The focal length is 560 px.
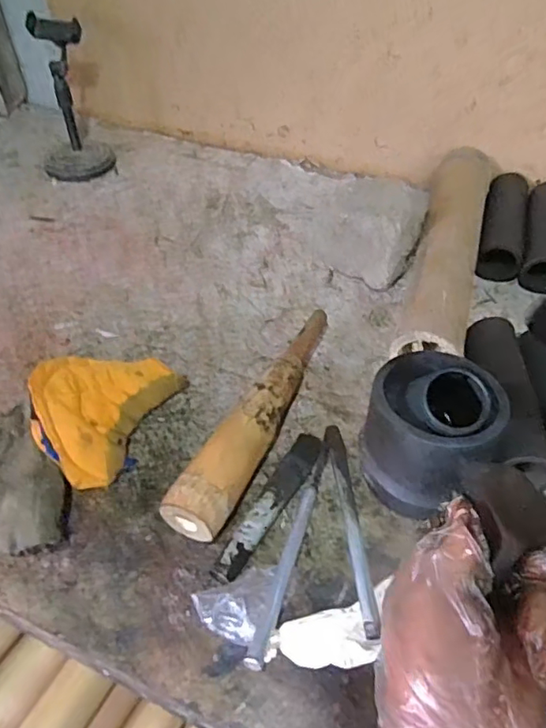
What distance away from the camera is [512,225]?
0.704 m

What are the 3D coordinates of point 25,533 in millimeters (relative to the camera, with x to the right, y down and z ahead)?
(-190, 130, 432)

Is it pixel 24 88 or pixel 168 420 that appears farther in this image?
pixel 24 88

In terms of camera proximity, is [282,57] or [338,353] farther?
[282,57]

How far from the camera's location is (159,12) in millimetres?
833

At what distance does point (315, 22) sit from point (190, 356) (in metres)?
0.495

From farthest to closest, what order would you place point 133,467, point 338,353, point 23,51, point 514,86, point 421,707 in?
1. point 23,51
2. point 514,86
3. point 338,353
4. point 133,467
5. point 421,707

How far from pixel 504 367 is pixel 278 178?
0.481 m

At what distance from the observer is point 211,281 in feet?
2.318

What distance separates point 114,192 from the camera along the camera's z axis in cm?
84.3

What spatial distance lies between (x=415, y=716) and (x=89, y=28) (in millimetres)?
1011

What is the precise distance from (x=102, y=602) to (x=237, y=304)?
36.6cm

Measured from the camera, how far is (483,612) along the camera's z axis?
274 mm

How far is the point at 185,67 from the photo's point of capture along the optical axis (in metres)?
0.879

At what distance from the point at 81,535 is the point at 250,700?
0.187 meters

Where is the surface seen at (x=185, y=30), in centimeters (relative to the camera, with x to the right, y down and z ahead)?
(-13.1, -50.2, 83.6)

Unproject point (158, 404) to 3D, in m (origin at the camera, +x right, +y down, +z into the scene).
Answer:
(-0.114, 0.040, 0.558)

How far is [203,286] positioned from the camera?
2.295 feet

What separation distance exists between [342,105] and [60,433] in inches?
24.35

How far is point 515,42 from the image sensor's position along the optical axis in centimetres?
68.1

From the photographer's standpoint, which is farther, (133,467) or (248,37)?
(248,37)

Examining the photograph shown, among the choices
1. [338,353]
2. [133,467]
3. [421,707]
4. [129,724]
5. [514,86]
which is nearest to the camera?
[421,707]

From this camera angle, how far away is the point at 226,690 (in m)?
0.387
